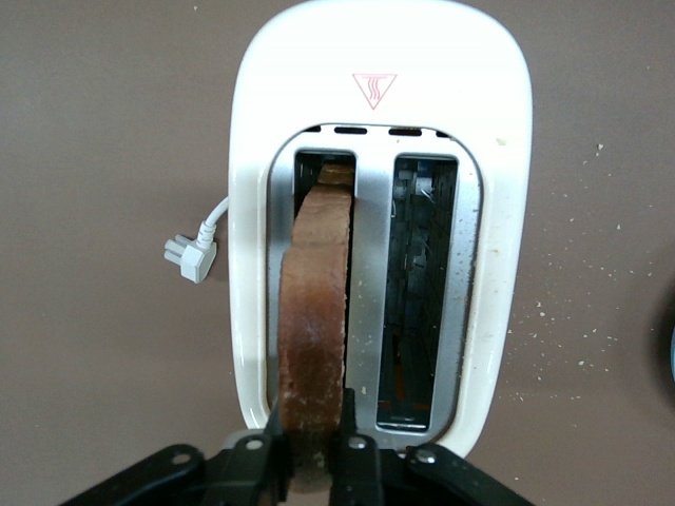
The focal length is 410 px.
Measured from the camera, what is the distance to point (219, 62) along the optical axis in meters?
0.313

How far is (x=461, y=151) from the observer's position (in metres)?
0.163

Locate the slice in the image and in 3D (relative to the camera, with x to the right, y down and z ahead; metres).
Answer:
[314,337], at (-0.007, 0.023, 0.116)

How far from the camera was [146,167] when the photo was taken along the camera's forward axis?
338 mm

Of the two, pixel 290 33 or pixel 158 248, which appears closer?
pixel 290 33

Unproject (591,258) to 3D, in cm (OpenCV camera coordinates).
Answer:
(20.0, 0.1, 32.5)

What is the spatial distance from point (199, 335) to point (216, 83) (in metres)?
0.216

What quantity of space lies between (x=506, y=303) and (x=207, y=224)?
0.235 meters

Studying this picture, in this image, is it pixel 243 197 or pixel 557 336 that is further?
pixel 557 336

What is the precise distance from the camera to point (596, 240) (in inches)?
12.64

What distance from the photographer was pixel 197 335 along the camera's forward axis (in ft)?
1.220

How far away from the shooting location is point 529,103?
0.525 feet

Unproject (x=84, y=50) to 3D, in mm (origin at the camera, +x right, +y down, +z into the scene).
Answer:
(-202, -164, 319)

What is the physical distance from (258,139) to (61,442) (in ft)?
1.406

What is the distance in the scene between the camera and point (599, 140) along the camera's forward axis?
0.995 feet

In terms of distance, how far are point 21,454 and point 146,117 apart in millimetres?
377

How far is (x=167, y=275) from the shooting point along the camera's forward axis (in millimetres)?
360

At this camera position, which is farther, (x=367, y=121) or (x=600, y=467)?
(x=600, y=467)

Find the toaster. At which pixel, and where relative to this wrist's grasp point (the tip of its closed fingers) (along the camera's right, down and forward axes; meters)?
[370,211], offset (0.023, -0.082, 0.009)
